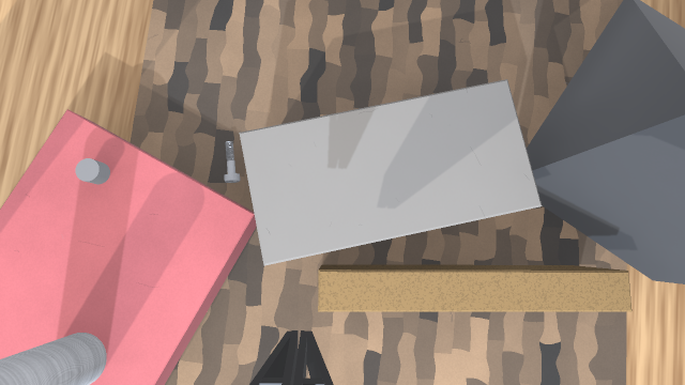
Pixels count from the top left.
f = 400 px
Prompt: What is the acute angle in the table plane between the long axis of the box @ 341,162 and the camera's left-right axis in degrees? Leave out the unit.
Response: 12

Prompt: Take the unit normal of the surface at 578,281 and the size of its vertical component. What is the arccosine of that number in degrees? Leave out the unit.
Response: 0

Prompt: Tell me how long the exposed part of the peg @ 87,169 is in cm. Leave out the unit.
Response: 0.9

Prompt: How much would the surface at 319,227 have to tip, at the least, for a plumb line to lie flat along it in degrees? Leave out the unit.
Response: 90

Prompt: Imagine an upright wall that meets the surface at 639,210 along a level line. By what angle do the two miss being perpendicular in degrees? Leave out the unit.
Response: 90

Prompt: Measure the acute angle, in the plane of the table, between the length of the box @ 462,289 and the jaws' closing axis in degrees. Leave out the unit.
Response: 1

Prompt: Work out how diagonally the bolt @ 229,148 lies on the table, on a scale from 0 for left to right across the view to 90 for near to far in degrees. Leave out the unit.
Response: 83

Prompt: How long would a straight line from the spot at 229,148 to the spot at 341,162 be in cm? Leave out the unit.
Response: 7.2

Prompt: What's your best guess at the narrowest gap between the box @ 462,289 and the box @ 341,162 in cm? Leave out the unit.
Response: 0.6

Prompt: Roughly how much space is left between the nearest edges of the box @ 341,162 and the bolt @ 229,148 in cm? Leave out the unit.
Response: 1.1

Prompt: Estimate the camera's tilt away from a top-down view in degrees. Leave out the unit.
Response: 7

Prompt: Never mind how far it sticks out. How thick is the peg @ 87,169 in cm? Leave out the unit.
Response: 1.0

